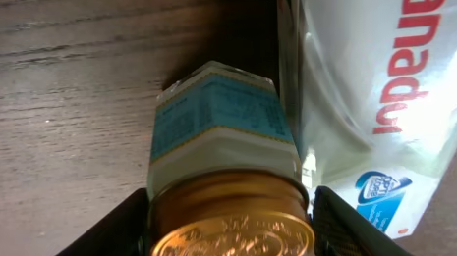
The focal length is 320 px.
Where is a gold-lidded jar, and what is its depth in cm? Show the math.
Location: (229, 222)
Edges: (150, 218), (308, 218)
Size in pixels = 308 - 150 = 158 px
Actual size ≈ 3.5 cm
Distance from the camera = focal length × actual size / size in pixels = 320 × 3.5 / 158 = 7.1 cm
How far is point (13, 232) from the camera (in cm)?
15.3
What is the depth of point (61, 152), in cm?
12.2
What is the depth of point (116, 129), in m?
0.117
